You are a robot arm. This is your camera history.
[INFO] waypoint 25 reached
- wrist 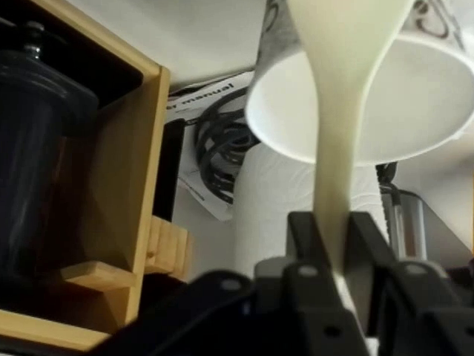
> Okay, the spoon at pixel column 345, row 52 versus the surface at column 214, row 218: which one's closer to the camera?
spoon at pixel column 345, row 52
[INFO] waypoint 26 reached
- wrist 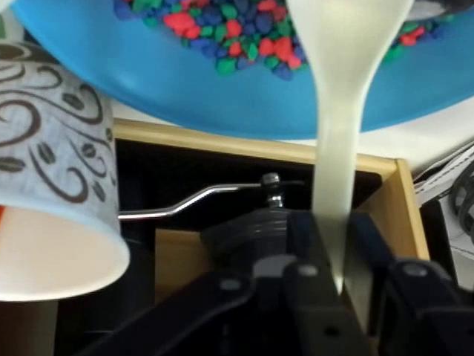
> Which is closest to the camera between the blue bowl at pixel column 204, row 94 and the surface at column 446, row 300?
surface at column 446, row 300
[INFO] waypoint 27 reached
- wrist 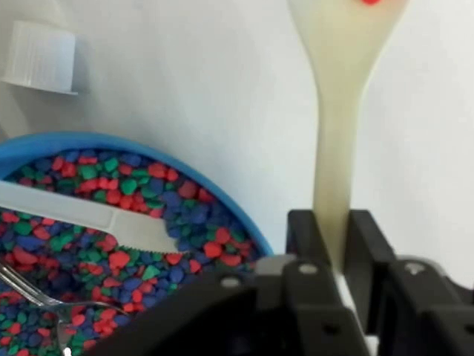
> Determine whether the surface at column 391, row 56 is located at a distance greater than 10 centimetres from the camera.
Yep.
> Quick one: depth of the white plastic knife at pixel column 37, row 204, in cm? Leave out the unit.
22.4
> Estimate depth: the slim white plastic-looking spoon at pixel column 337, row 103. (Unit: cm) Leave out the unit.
14.8
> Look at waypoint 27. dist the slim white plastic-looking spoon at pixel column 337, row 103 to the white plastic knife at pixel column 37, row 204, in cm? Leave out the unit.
13.7
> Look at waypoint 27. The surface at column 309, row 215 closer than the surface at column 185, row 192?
Yep.
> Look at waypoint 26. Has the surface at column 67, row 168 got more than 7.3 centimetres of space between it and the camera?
Yep.
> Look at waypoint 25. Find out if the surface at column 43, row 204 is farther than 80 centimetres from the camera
Nope.
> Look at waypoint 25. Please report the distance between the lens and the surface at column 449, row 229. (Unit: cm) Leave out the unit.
59.8
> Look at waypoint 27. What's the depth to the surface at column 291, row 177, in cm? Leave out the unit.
27.0
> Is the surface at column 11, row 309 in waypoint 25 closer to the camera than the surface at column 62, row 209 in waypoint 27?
Nope.
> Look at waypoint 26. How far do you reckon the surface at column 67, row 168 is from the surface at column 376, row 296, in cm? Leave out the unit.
9.7
